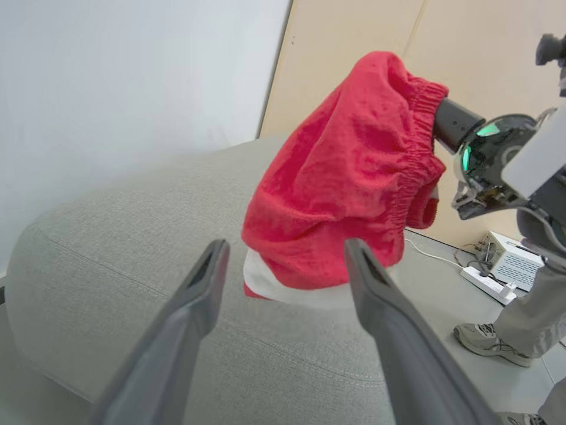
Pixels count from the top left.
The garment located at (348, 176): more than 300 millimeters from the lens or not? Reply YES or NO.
NO.
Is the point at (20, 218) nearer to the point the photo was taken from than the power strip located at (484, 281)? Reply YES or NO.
YES.
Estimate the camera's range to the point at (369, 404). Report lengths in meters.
0.293
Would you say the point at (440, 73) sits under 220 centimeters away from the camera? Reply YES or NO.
YES.
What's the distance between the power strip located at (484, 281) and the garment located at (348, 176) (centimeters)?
149.6
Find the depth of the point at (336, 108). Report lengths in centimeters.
16.9
